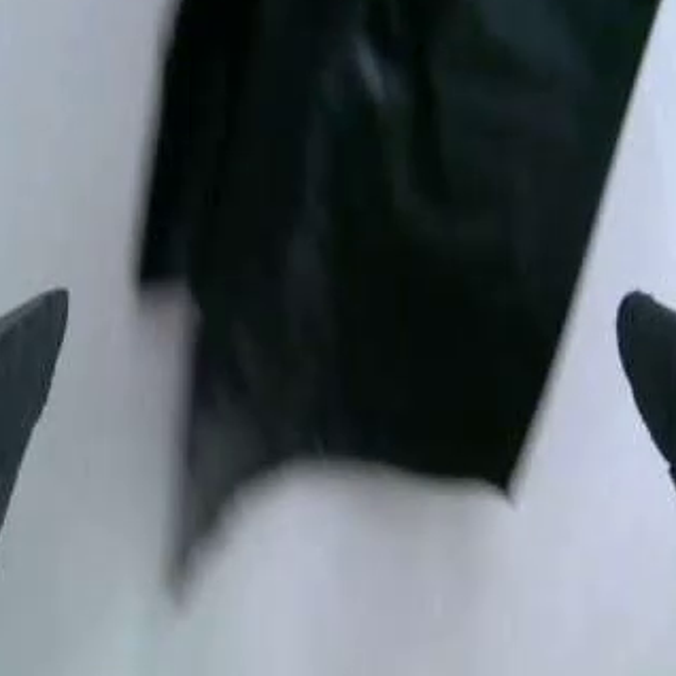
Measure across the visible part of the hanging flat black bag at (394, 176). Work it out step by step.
Real size: about 27.0 cm
Edge pixels: (158, 129), (596, 216)
Size in pixels = sqrt((596 - 158)^2 + (216 - 129)^2) = 447 px
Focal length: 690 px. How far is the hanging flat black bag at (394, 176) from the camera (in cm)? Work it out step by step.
Distance from the camera = focal length * real size / size in pixels = 690 * 27.0 / 447 = 41.7 cm
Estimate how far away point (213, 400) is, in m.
0.429
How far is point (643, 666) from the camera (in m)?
0.648
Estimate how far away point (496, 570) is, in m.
0.556
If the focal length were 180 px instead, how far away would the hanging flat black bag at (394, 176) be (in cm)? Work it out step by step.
Distance from the camera = focal length * real size / size in pixels = 180 * 27.0 / 447 = 10.9 cm
